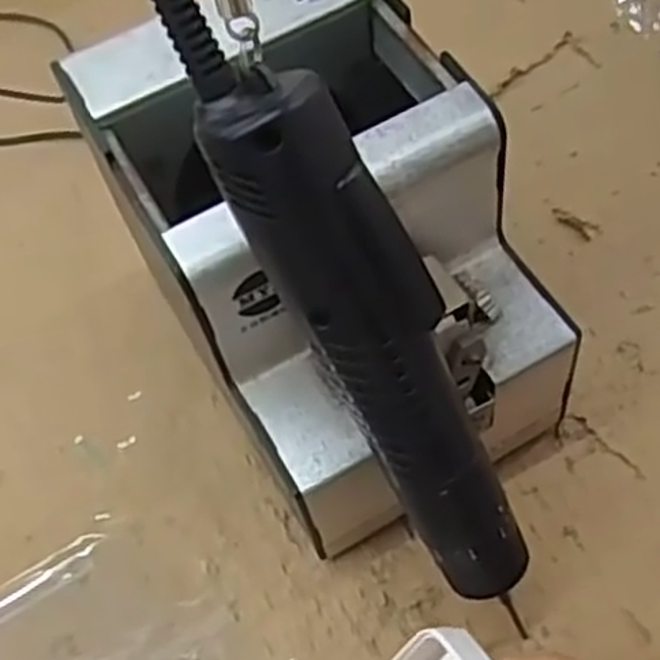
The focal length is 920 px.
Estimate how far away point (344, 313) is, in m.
0.282
